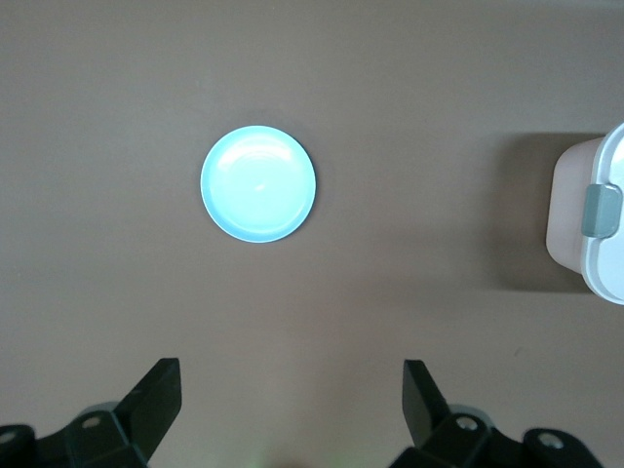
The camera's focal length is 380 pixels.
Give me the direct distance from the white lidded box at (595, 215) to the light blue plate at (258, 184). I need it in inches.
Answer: 18.3 in.
